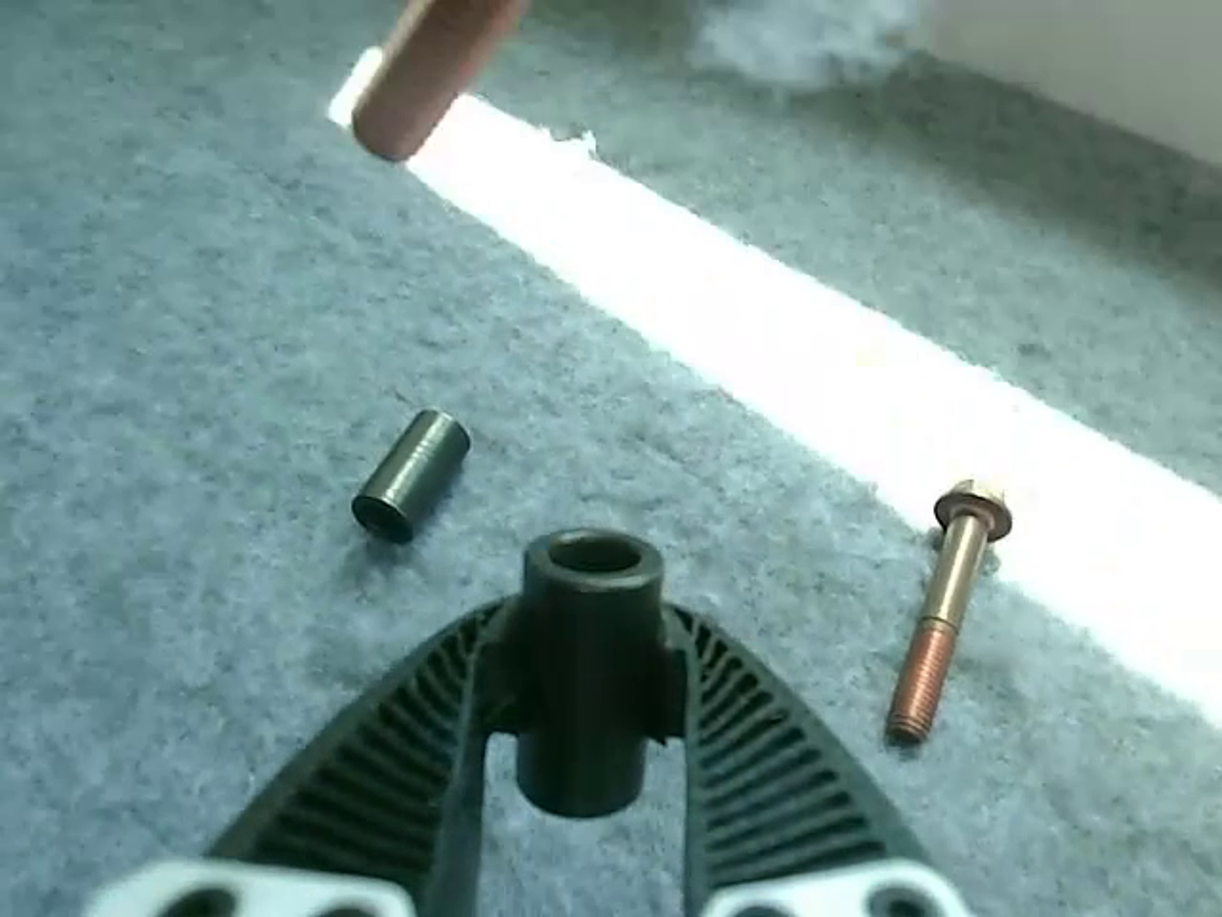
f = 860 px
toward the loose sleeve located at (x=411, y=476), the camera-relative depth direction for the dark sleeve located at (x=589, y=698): farther
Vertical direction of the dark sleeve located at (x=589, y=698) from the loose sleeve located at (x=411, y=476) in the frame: down
